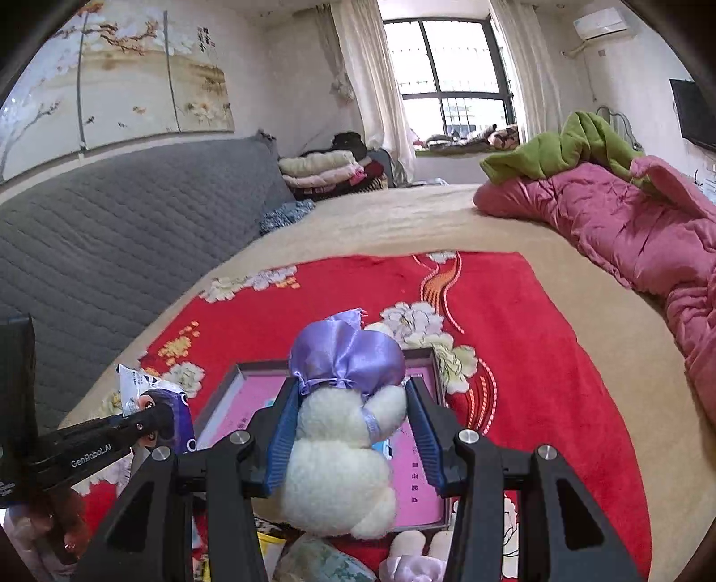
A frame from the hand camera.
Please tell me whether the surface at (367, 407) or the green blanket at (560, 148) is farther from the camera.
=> green blanket at (560, 148)
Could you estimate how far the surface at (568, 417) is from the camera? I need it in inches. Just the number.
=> 8.7
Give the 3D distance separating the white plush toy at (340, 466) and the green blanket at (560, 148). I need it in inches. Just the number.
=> 41.7
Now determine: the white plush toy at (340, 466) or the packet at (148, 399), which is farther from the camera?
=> packet
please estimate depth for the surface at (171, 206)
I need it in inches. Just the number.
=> 30.4
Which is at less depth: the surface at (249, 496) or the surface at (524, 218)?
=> surface at (249, 496)
